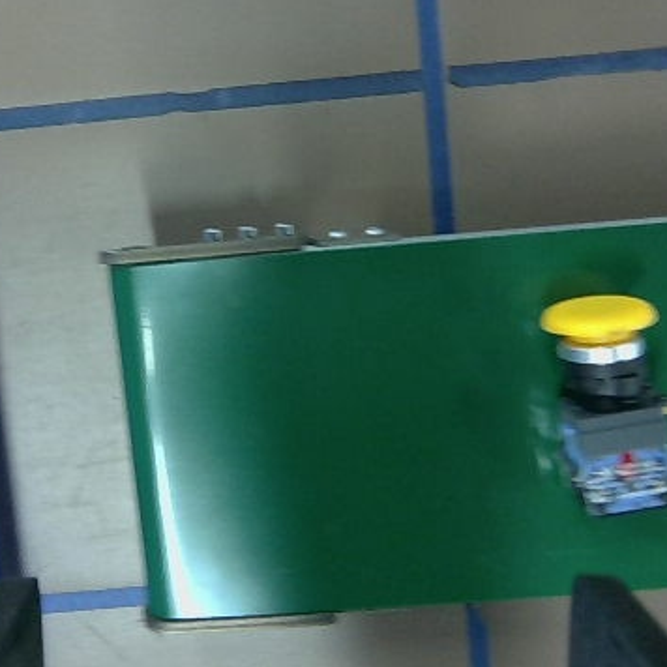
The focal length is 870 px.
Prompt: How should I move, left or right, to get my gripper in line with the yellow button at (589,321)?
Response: Right for the yellow button at (589,321).

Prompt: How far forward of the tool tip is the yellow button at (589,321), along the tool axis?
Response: The yellow button at (589,321): 17.7 centimetres.

